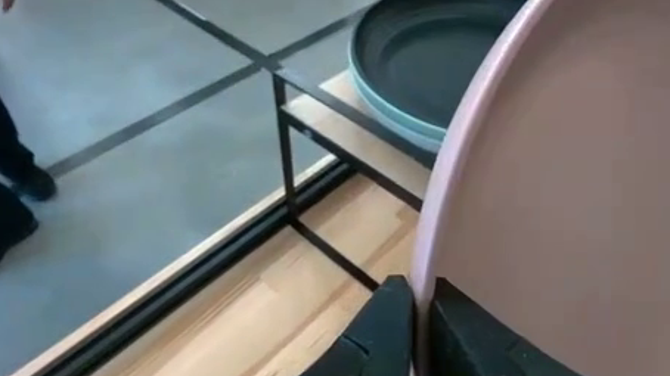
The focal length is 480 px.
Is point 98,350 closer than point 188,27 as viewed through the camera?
Yes

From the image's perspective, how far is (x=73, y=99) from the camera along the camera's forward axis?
208.9 centimetres

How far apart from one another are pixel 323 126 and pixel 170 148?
1626 mm

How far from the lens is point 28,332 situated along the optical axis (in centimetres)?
135.5

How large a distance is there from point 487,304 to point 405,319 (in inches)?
1.75

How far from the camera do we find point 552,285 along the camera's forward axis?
0.123m

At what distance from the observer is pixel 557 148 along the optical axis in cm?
11.9

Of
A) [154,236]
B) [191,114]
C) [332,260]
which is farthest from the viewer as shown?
[191,114]

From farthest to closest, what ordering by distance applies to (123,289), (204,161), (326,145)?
1. (204,161)
2. (123,289)
3. (326,145)

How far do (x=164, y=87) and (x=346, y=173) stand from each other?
1.820 metres

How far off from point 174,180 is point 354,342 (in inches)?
69.92

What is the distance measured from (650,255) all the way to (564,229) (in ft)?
0.151

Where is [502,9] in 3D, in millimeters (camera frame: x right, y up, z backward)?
(146, 155, -412)

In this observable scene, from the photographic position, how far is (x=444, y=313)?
0.083m

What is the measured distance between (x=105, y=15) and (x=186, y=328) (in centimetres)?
258.7

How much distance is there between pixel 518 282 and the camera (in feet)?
0.387

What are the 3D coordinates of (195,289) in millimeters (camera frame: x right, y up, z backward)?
(-124, -92, -437)

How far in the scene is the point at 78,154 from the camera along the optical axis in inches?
73.21

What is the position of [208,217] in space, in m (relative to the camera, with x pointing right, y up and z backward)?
(-0.416, -0.101, -1.634)

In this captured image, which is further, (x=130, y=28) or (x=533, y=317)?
(x=130, y=28)

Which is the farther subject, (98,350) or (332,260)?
(332,260)

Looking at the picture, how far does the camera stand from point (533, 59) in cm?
11.0

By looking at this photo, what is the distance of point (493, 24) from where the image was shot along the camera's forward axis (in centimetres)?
41.2
